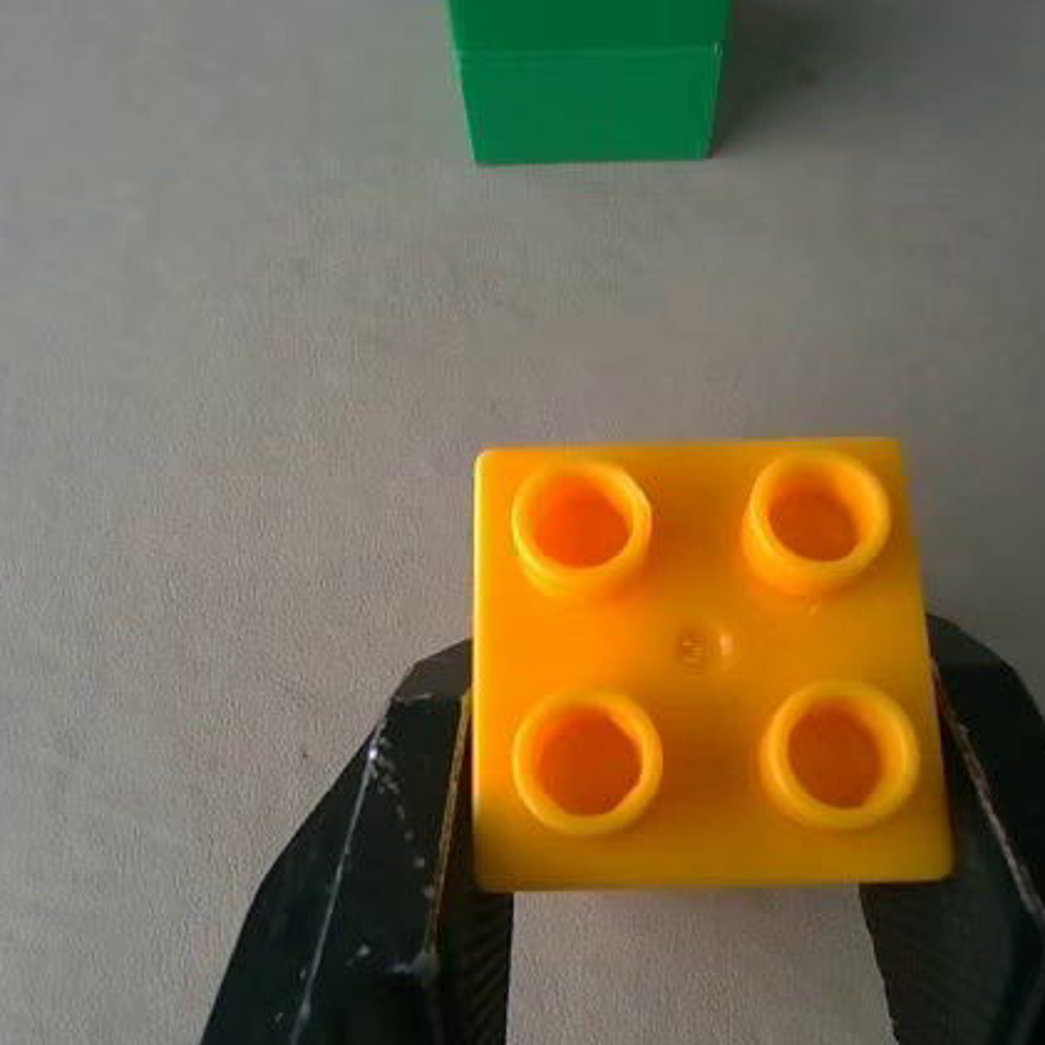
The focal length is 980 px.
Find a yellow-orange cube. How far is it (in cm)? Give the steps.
Pixel: (708, 701)
Edges: (474, 671), (930, 658)
Apparent size = sqrt((930 - 474)^2 + (671 - 658)^2) = 456 px
Real size: about 3.4 cm
Distance = focal length * real size / apparent size = 980 * 3.4 / 456 = 7.3 cm
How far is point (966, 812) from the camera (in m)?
0.069
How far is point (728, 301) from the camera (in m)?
0.129
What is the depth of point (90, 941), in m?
0.110
